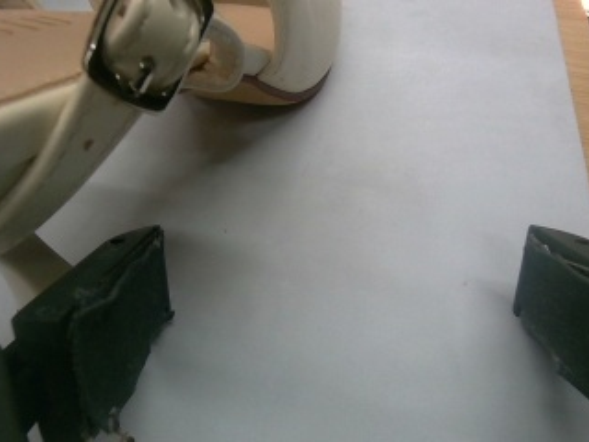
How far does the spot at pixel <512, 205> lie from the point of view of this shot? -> about 123 mm
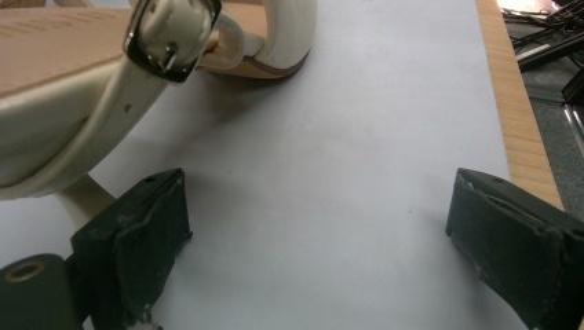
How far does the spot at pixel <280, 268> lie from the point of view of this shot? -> about 96 mm
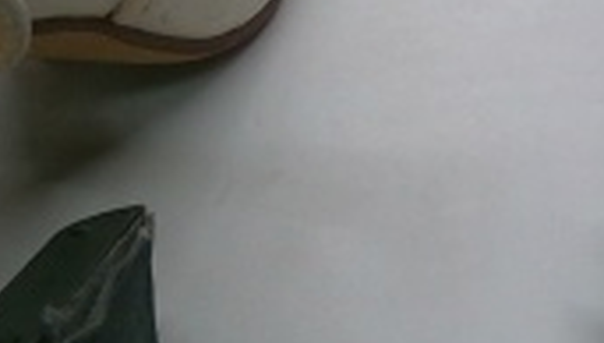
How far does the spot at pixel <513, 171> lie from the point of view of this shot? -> about 130 mm
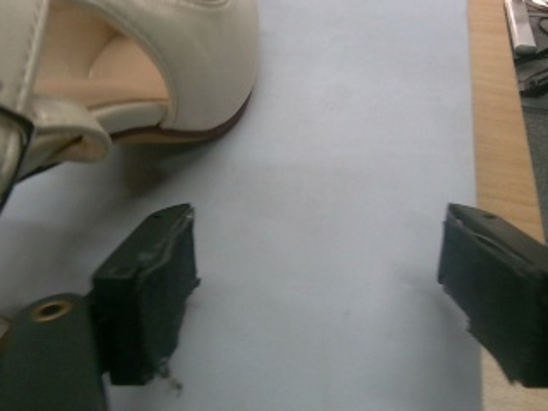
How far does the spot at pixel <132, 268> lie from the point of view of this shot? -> about 68 mm
